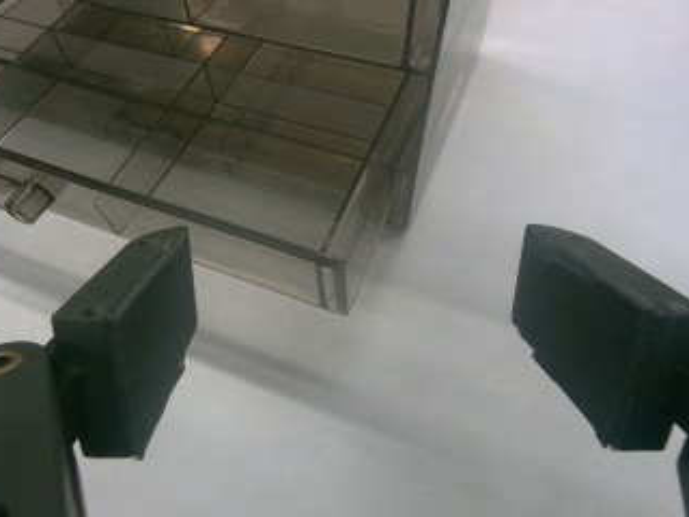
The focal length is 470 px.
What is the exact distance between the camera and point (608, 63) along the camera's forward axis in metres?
0.265

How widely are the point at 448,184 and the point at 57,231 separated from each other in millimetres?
173

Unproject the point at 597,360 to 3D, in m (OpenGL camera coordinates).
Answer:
(0.043, -0.018, -0.082)

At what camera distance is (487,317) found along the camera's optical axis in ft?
0.581

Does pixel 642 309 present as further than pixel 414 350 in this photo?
No

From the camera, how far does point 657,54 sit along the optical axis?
26.9cm

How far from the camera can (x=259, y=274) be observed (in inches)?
5.20

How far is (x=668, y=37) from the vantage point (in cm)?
27.8

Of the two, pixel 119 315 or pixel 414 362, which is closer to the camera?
pixel 119 315

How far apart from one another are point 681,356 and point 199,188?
7.10 inches

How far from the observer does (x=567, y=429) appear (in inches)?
6.10

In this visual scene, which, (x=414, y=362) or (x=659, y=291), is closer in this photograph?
(x=659, y=291)

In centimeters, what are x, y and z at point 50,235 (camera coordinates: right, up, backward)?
(-12.6, 1.0, -19.4)

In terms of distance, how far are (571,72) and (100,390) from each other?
27.9 centimetres

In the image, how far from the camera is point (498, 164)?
22.1cm

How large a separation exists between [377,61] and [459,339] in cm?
9.9

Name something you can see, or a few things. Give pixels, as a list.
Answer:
- smoky plastic box (222, 119)

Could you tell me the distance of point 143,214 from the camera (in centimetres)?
12.9
